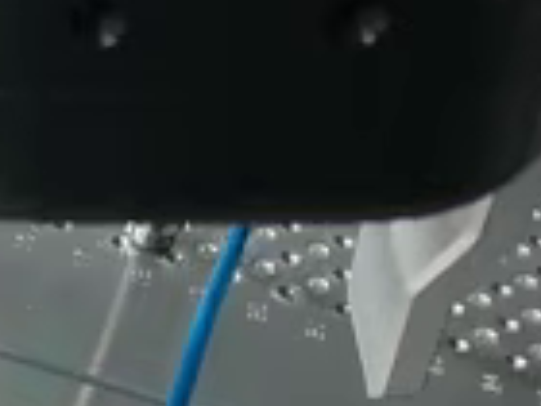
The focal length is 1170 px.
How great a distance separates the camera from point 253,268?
16.08 inches

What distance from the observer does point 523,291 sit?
1.490 ft

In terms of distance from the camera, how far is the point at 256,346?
1.233 feet

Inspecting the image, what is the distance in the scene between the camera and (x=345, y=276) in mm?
426

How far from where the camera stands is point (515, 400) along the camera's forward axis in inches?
15.74

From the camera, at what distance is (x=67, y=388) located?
0.330 meters
